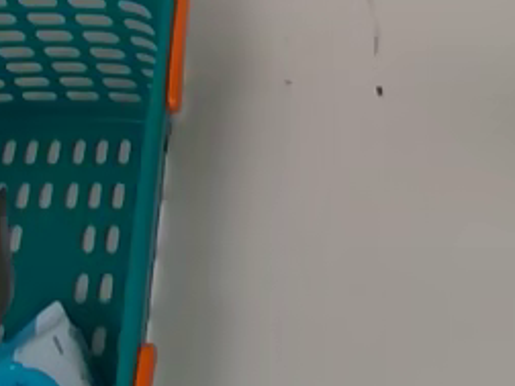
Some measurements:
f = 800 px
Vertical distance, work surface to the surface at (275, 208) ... 0.0 cm
